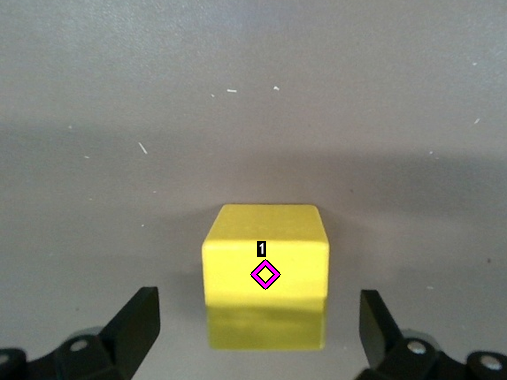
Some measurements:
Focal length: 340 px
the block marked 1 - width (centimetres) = 4.9
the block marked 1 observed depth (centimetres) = 13.3
